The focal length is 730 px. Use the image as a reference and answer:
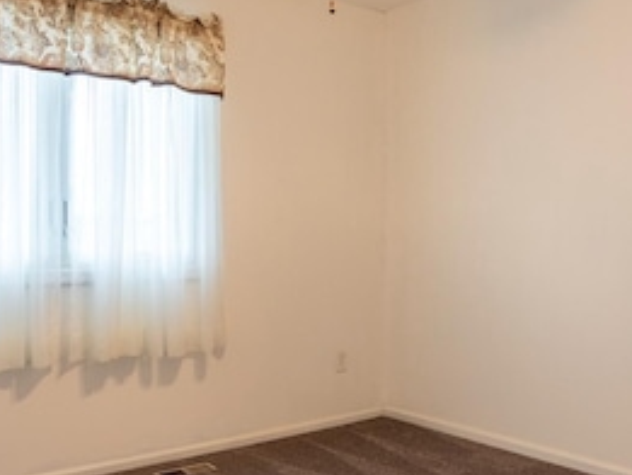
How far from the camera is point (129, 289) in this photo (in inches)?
136

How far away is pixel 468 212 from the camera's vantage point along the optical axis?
157 inches

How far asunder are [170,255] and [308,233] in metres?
0.91

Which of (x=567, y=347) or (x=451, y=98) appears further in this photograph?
(x=451, y=98)

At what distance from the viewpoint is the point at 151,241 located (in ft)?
11.6

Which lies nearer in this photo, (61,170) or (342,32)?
(61,170)

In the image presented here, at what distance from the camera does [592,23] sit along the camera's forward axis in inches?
132

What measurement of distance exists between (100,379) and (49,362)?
313 millimetres

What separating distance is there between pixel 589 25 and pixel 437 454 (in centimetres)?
224

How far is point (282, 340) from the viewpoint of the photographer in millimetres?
4102

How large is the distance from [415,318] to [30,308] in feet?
7.04

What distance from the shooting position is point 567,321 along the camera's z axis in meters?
3.46

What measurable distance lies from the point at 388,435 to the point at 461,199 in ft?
4.52

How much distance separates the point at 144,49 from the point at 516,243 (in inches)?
81.7

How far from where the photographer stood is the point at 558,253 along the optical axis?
11.5 feet

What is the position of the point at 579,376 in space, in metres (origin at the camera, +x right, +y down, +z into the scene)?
(1.27, 0.66, 3.41)

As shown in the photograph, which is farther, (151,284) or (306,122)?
(306,122)

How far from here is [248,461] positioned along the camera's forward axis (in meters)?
3.64

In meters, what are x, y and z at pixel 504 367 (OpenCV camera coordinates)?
(1.00, 0.68, 3.78)

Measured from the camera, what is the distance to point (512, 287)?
374 cm

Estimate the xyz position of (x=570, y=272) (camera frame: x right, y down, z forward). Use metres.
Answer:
(1.24, 0.17, 3.45)
